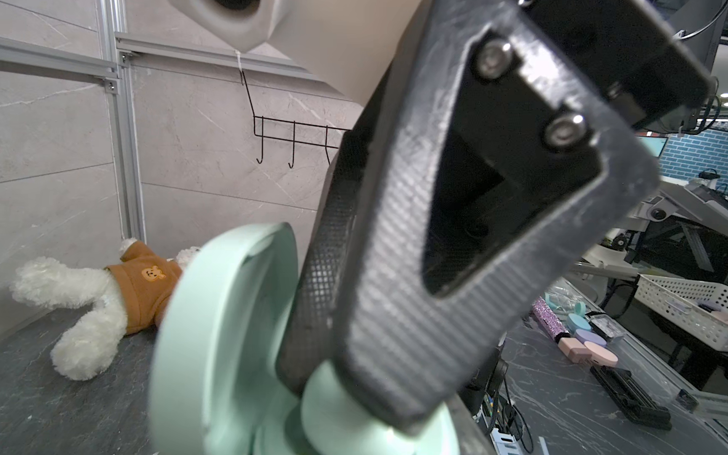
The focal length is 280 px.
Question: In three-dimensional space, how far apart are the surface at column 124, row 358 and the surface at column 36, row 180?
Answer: roughly 348 mm

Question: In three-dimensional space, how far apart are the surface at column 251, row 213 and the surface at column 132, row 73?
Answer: roughly 385 mm

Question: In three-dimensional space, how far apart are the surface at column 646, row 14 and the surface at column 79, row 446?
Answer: roughly 581 mm

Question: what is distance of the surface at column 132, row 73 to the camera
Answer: roughly 618 mm

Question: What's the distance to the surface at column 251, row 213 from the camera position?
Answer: roughly 720 mm

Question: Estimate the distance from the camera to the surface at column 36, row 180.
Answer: roughly 499 mm

